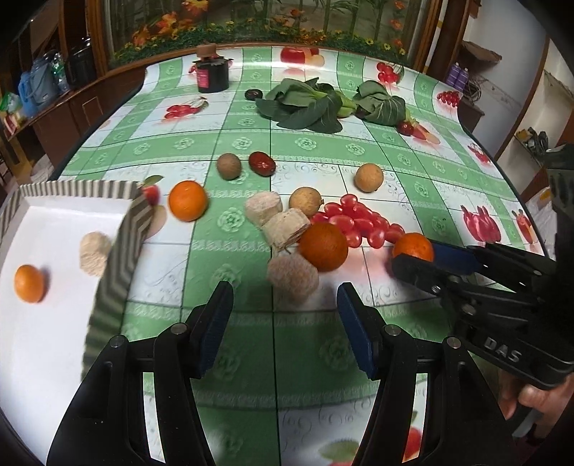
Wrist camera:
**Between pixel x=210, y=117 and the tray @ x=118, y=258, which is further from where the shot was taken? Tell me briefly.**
Depth comparison of the tray @ x=118, y=258 and pixel x=210, y=117: the farther is pixel x=210, y=117.

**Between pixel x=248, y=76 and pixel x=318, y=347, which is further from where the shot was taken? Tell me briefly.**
Depth comparison of pixel x=318, y=347 and pixel x=248, y=76: the farther is pixel x=248, y=76.

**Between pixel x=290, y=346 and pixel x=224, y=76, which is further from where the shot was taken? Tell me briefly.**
Depth comparison of pixel x=224, y=76 and pixel x=290, y=346: the farther is pixel x=224, y=76.

